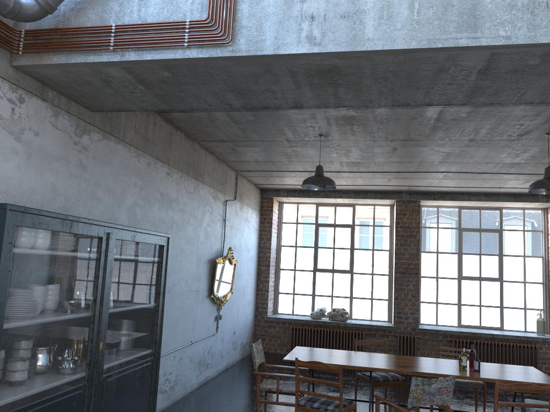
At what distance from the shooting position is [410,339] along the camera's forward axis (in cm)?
1063

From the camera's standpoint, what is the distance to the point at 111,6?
3.53 metres

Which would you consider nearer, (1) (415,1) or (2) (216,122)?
(1) (415,1)

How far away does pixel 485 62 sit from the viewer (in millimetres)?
3173

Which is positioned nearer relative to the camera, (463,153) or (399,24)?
(399,24)

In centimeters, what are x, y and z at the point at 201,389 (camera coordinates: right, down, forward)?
(-118, 294, 760)

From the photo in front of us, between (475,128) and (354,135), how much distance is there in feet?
5.11

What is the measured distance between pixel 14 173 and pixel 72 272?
93cm

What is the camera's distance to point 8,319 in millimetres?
2941

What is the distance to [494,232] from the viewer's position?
11.3 meters

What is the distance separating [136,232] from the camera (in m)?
4.42

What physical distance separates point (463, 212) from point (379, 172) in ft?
12.1

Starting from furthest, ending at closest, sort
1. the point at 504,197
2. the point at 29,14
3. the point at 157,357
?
the point at 504,197
the point at 157,357
the point at 29,14

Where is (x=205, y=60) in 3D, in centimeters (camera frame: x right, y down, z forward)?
(-49, -103, 338)

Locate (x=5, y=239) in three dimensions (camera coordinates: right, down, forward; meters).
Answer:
(-1.62, 0.20, 2.86)

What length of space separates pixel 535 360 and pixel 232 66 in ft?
31.7

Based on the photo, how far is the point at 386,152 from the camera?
297 inches

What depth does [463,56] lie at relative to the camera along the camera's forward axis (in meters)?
3.11

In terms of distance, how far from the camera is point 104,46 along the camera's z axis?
3.50 m

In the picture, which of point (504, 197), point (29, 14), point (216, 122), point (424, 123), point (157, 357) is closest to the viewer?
point (29, 14)

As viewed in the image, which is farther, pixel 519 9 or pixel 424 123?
pixel 424 123

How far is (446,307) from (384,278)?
1.57 meters

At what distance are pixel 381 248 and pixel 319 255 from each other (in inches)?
60.7
